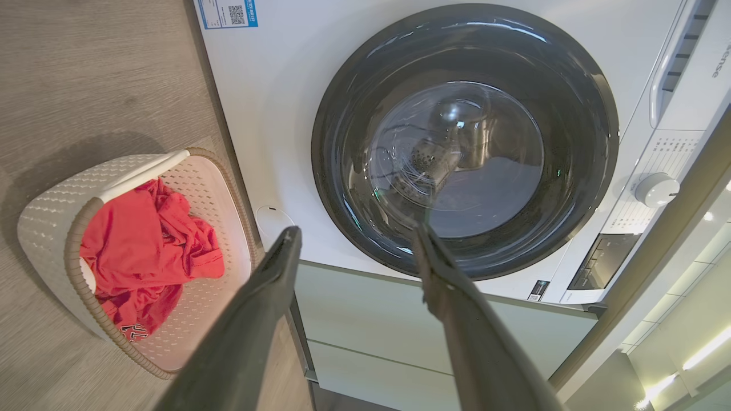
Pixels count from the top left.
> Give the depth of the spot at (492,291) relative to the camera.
Approximately 0.609 m.
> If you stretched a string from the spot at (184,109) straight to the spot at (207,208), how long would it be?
Approximately 0.193 m.
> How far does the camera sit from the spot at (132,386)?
Approximately 0.457 m.
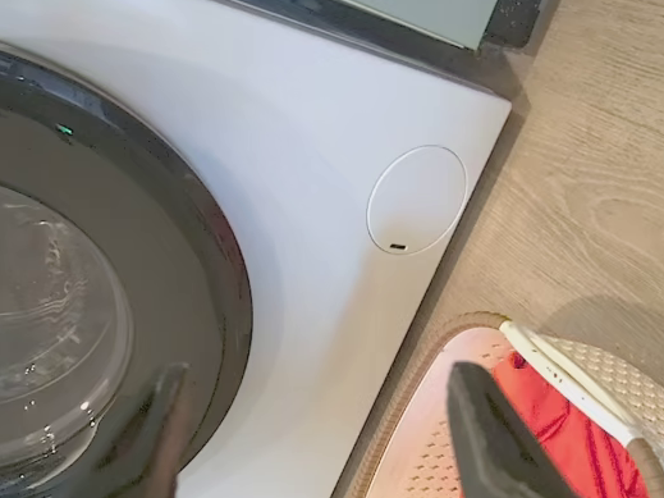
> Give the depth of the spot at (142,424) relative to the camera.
Approximately 0.092 m.
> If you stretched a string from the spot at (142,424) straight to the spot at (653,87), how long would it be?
Approximately 0.538 m.
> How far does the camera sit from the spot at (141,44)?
Approximately 0.443 m.
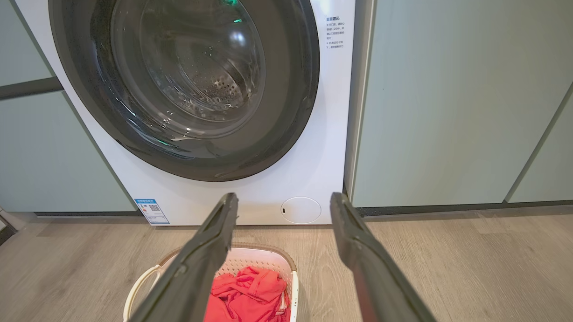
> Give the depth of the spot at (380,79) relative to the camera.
Approximately 0.441 m.
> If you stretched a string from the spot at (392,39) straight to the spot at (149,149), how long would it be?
Approximately 0.547 m.
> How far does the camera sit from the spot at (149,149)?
Approximately 0.516 m.
